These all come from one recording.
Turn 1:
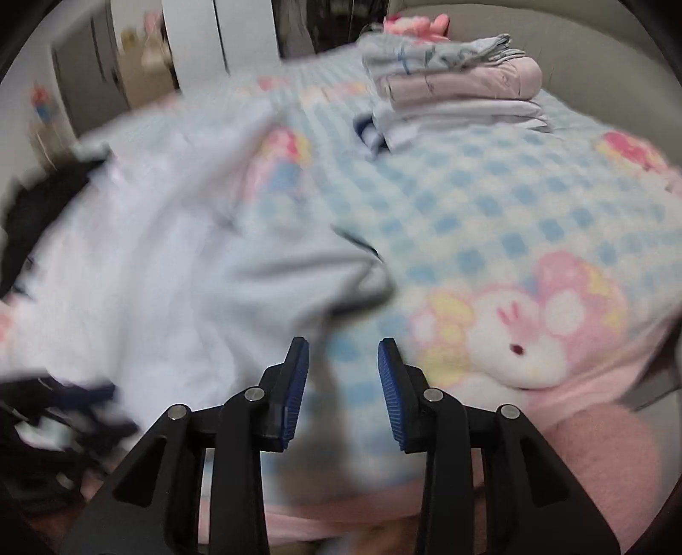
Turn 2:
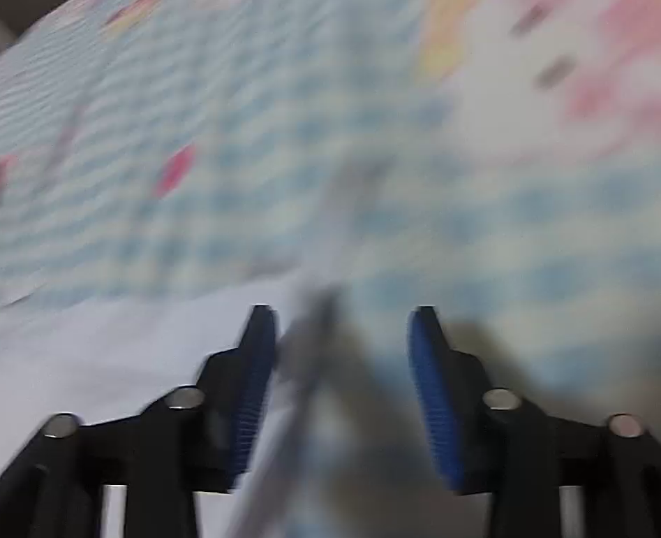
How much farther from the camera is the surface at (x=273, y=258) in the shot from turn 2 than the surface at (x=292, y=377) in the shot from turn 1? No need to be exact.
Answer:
8 cm.
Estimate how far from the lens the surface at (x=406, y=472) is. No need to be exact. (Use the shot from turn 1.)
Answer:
9 cm.
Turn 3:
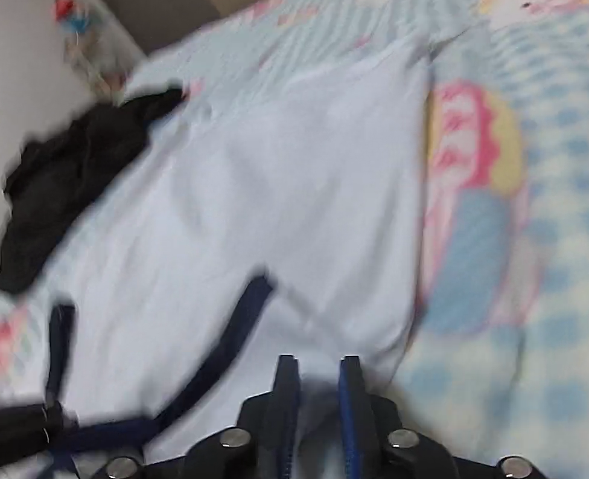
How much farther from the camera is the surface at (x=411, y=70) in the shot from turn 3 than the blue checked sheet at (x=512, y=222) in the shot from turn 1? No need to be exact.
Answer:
12 cm.
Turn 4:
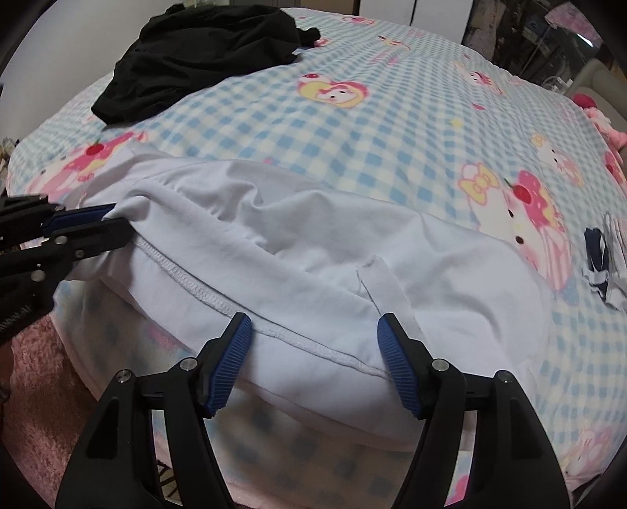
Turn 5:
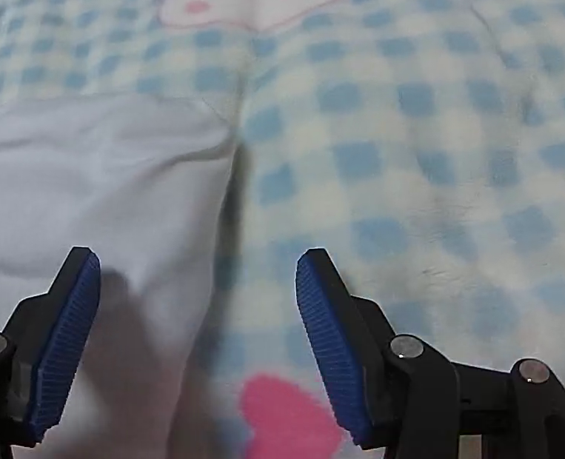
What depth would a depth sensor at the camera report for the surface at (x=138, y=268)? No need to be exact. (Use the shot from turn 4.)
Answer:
12 cm.
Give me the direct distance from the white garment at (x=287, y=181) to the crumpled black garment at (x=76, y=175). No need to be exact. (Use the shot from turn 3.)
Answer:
41 cm.
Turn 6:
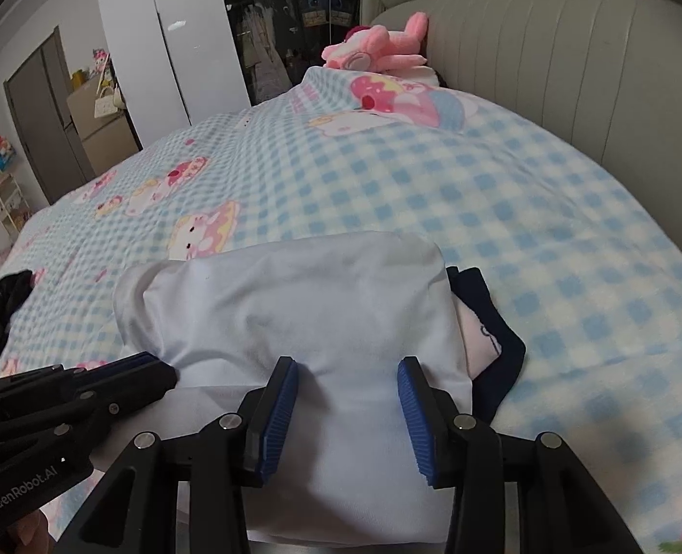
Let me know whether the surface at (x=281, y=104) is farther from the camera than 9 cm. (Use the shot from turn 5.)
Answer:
Yes.
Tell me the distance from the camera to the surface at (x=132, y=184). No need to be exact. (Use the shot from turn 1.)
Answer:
33 cm.
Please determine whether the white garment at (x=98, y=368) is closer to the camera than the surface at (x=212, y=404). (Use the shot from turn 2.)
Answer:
No.
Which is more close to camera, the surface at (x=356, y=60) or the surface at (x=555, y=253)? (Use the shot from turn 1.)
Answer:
The surface at (x=555, y=253).
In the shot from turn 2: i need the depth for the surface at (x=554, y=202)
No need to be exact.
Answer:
12 cm.
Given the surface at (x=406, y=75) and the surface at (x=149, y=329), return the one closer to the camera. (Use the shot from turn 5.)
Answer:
The surface at (x=149, y=329).
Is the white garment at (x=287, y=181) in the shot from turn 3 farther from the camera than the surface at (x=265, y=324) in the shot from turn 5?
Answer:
Yes.
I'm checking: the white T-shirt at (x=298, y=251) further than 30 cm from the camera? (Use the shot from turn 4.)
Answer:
No.
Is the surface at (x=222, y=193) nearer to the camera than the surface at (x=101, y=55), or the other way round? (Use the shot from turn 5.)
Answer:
The surface at (x=222, y=193).
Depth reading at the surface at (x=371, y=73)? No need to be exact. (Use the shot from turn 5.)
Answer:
17 cm.
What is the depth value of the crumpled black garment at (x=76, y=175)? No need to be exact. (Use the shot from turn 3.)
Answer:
49 cm.
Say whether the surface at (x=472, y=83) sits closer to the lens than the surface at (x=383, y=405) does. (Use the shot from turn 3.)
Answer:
No.
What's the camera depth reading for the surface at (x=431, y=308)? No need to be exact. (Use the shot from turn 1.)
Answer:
13 cm.
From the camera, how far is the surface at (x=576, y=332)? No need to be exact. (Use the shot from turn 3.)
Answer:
10 cm.
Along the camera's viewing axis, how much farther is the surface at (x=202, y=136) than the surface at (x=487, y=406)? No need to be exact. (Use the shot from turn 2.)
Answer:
15 cm.
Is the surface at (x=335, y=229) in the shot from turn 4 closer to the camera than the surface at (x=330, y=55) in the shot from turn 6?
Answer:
Yes.
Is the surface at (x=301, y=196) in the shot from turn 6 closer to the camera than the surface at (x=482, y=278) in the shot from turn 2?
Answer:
No.
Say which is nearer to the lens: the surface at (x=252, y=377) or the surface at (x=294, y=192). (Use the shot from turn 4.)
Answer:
The surface at (x=252, y=377).
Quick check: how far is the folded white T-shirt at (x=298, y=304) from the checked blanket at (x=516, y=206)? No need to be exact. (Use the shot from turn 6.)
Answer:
16 cm.
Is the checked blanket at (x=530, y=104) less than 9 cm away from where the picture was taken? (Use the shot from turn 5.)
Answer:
No.
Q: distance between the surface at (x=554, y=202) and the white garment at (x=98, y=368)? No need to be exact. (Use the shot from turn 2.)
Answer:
21 cm.
